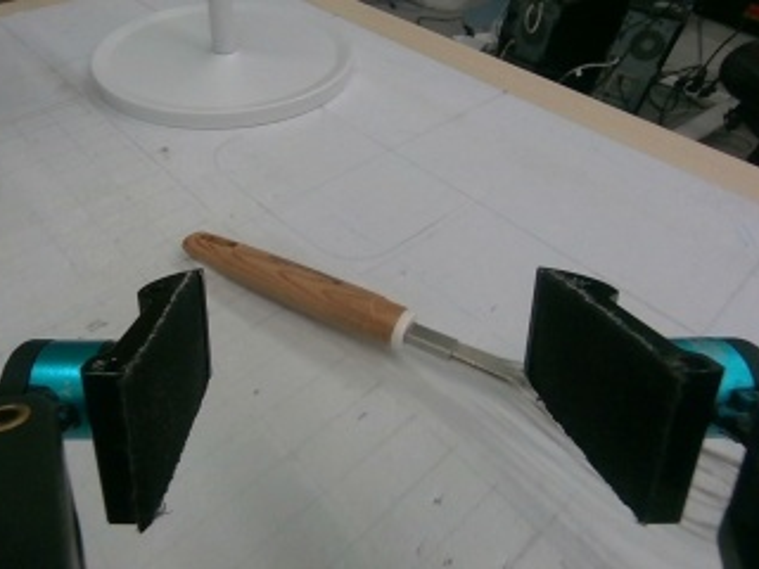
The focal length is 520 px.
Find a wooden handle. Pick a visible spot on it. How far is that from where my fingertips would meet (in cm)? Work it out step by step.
Where the fingertips would meet: at (355, 314), depth ≈ 11.2 cm
Wooden handle: at (328, 299), depth ≈ 22.3 cm
Forward = object depth − fingertip depth = 22.3 − 11.2 = 11.1 cm
Right of the fingertips ≈ -0.3 cm
Down from the fingertips ≈ 0.0 cm
Straight-line distance = √(forward² + right² + down²) = √(11.1² + (-0.3)² + 0.0²) = 11.1 cm
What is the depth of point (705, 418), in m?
0.066
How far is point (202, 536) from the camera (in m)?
0.173
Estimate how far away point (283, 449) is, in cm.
19.5
